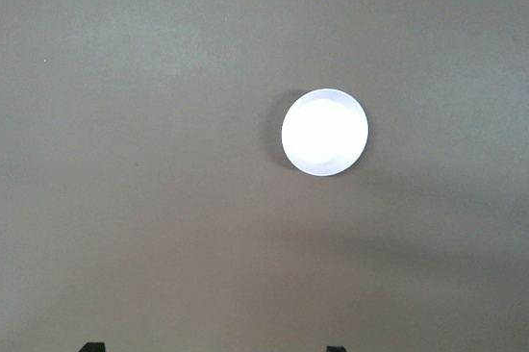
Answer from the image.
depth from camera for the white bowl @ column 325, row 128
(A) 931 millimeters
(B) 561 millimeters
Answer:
(B) 561 millimeters
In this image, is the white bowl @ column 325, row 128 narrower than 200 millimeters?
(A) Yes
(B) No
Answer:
(A) Yes
